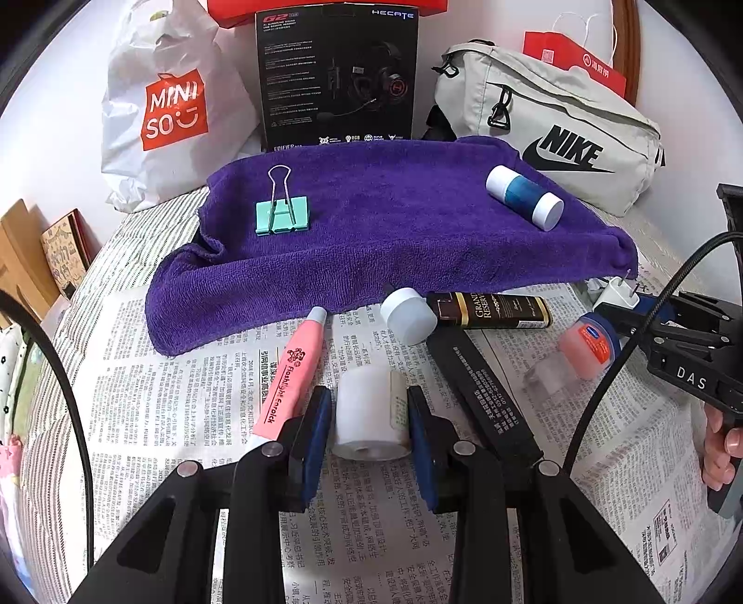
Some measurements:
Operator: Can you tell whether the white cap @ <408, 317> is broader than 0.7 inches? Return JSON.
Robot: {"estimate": true}
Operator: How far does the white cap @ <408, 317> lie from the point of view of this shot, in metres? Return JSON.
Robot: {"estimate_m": 0.137}
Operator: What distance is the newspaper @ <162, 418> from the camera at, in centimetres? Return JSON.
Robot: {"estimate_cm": 11.5}
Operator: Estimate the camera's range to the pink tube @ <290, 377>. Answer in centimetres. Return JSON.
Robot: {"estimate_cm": 12.3}
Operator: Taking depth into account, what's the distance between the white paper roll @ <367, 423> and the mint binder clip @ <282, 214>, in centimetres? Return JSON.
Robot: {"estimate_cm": 17.3}
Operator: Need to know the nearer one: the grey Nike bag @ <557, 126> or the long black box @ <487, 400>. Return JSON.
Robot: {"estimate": "long black box"}
